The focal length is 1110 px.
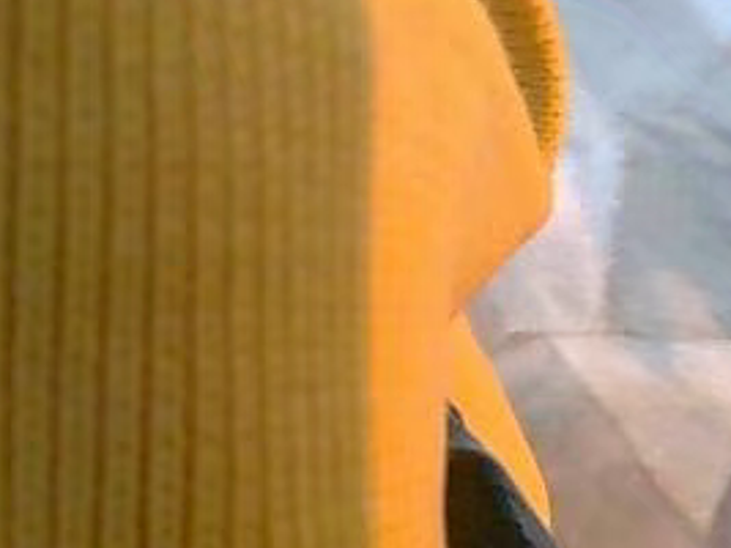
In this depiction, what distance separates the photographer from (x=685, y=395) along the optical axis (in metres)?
0.826

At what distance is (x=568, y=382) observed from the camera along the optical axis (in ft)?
2.640

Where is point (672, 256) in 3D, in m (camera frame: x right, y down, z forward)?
(0.223, -0.010, 0.871)

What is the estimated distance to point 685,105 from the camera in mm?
930

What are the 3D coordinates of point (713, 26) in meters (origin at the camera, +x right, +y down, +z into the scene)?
(0.274, -0.196, 0.968)

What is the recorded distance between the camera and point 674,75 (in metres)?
0.939

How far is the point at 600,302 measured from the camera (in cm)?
83.8

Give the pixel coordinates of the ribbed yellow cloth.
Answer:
(108, 291)

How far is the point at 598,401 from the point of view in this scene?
2.642 feet

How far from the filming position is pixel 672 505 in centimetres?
78.9

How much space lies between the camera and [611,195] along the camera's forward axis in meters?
0.878
